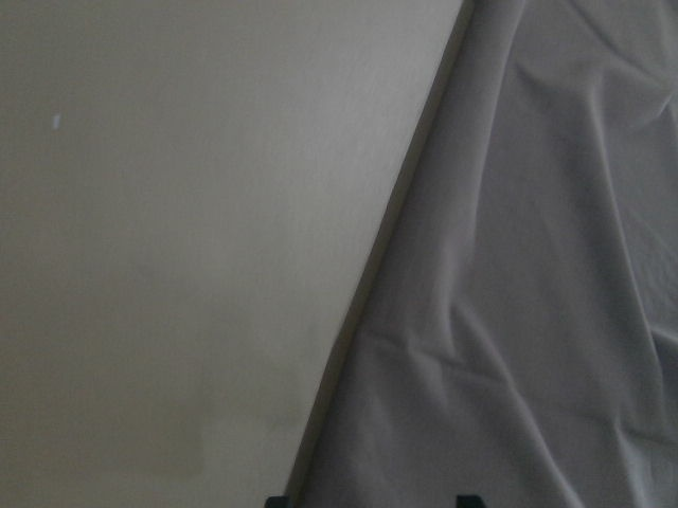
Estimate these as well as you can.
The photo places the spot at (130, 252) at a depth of eighteen centimetres.
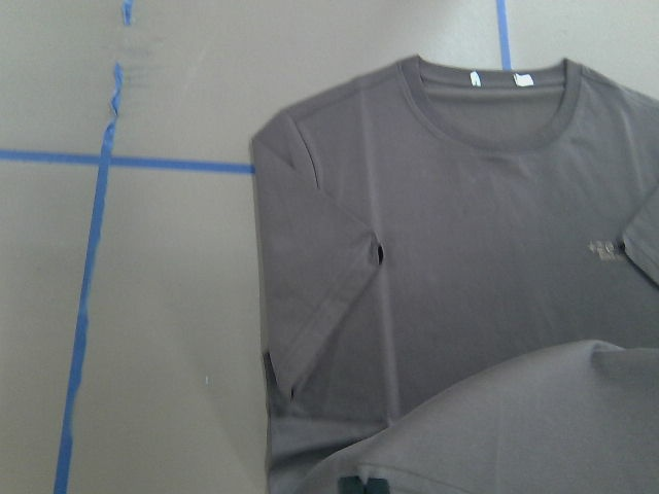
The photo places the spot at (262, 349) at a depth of forty-two centimetres.
